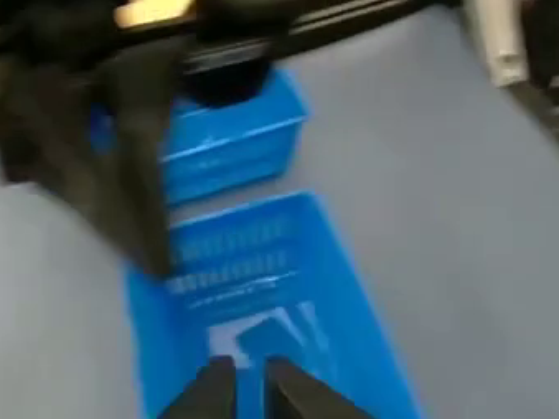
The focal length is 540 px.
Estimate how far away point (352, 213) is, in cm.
36.5
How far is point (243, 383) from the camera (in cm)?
30.9
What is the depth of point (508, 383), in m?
0.29
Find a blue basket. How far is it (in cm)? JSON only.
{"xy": [259, 299], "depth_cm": 33.9}
